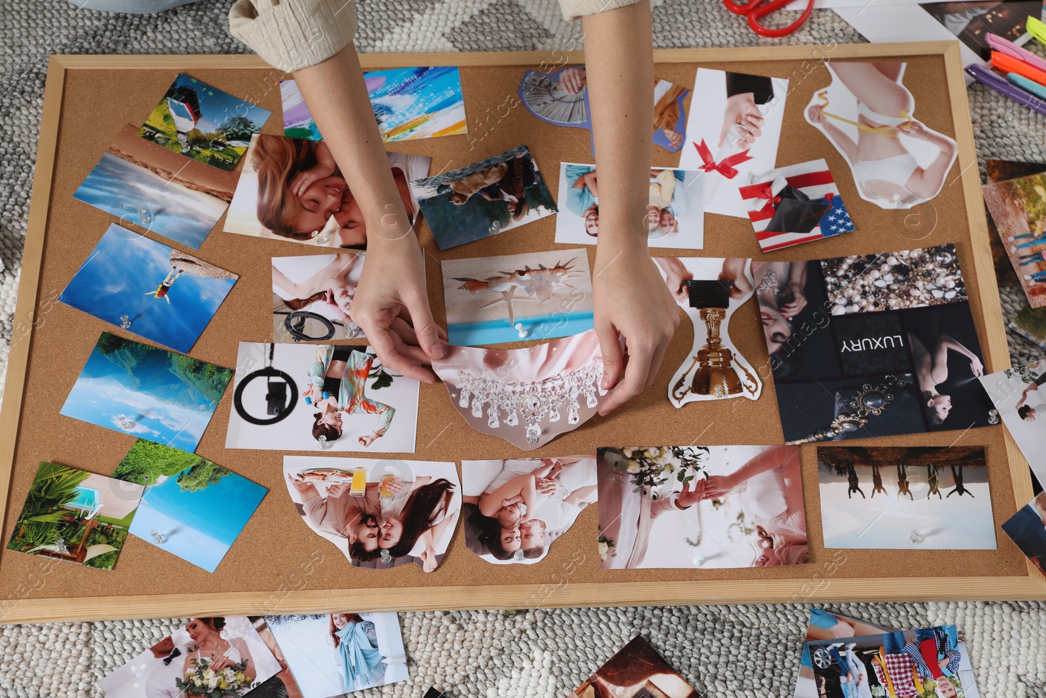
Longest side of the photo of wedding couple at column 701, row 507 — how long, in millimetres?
Roughly 149 millimetres.

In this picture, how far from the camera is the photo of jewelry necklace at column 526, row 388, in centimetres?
It's 65.2 centimetres away.

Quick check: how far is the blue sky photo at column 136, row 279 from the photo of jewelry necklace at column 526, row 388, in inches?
Just about 12.4 inches.

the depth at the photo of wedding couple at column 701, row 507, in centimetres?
Somewhere near 64.4 centimetres.

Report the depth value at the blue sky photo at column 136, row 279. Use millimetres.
Somewhere near 679 millimetres.

